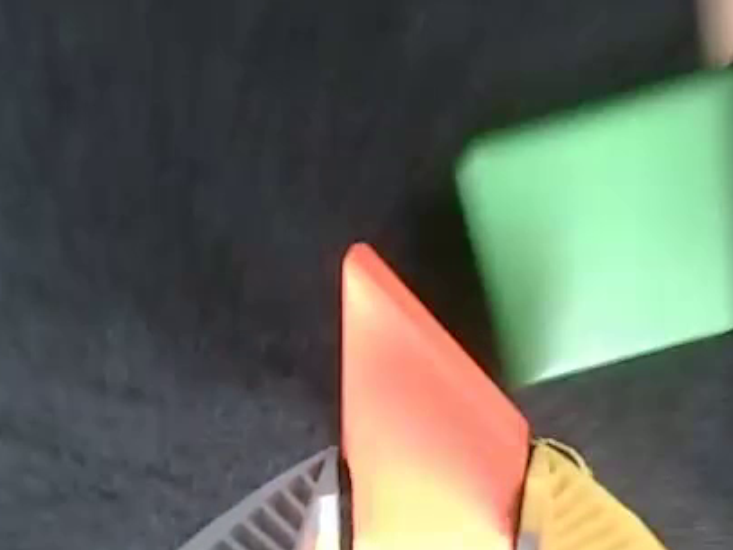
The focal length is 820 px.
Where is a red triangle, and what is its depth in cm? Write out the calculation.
Position in the image: (436, 440)
Edges: (350, 472), (523, 472)
Apparent size = 523 − 350 = 173 px
True size ≈ 2.7 cm
Depth = focal length × true size ÷ apparent size = 820 × 2.7 ÷ 173 = 12.8 cm
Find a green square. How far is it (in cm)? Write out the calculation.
Position in the image: (611, 224)
Edges: (594, 106), (657, 349)
Apparent size = √((657 − 594)² + (349 − 106)²) = 251 px
True size ≈ 3.9 cm
Depth = focal length × true size ÷ apparent size = 820 × 3.9 ÷ 251 = 12.7 cm
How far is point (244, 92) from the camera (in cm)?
11.1
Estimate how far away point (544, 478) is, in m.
0.122
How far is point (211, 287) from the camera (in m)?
0.122
